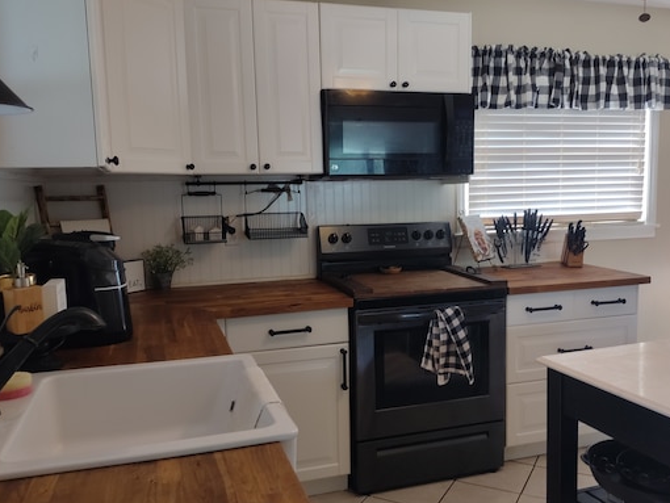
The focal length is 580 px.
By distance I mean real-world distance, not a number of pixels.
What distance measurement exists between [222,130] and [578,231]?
6.55 ft

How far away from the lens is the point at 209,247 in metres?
2.90

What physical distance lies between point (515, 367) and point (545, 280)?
446 millimetres

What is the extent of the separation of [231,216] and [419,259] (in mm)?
1004

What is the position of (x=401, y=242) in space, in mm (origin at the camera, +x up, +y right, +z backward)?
(48, 350, -3033)

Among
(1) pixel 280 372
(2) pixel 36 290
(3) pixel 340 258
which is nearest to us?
(2) pixel 36 290

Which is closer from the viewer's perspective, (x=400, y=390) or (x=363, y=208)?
(x=400, y=390)

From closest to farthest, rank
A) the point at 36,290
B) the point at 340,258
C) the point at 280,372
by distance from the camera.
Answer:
the point at 36,290 < the point at 280,372 < the point at 340,258

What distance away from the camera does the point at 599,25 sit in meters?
3.32

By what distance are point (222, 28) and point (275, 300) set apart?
118 cm

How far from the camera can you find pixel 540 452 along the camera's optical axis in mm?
2890

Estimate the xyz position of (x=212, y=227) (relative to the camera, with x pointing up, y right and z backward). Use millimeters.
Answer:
(115, -598, -2865)

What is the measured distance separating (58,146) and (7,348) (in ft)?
2.21

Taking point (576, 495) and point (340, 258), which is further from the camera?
point (340, 258)

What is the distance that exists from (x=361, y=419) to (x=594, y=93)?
7.44ft

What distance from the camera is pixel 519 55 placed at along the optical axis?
3.12 m

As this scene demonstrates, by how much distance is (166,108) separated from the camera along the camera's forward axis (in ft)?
7.77

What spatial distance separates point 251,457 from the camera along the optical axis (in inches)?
39.8

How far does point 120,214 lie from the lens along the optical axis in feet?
9.06

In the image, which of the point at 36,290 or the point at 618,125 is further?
the point at 618,125

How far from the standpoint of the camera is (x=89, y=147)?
1.91 metres

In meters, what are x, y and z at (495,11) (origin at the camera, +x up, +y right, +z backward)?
(1.31, 0.88, -3.15)

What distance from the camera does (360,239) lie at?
2995 mm
